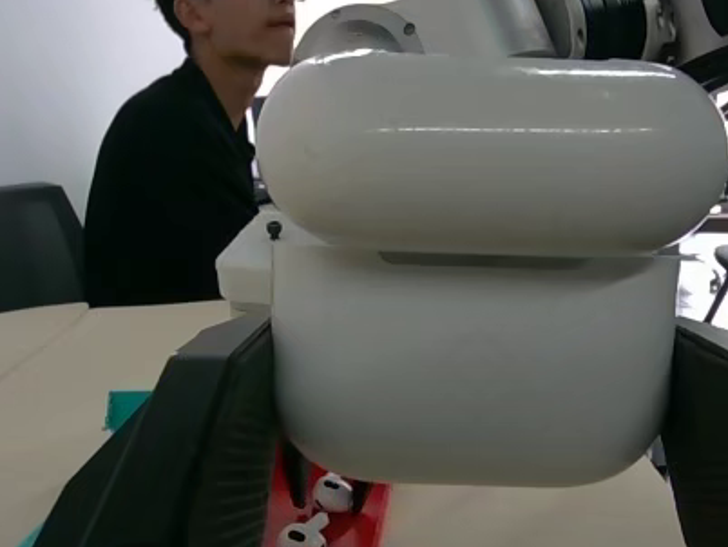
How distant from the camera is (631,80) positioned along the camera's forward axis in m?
0.075

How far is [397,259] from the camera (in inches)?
3.30

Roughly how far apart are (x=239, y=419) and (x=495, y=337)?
3.0 centimetres

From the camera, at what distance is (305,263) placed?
87 millimetres

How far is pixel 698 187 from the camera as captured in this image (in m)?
0.073

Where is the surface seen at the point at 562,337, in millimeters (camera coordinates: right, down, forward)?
(23, 7, 81)

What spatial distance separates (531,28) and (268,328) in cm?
24.0

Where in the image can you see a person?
(194, 127)

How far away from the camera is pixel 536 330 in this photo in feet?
0.268

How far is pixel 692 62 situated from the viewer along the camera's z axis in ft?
1.063

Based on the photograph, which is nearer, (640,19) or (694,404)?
(694,404)

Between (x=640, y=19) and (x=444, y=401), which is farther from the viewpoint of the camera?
(x=640, y=19)

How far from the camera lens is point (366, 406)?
8.6 cm

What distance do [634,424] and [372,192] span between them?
0.137 feet

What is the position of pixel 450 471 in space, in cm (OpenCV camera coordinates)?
(1.1, 2.5, 8.7)

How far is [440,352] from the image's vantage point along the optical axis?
8.3 cm

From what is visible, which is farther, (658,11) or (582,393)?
(658,11)

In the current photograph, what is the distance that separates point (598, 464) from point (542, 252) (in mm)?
27
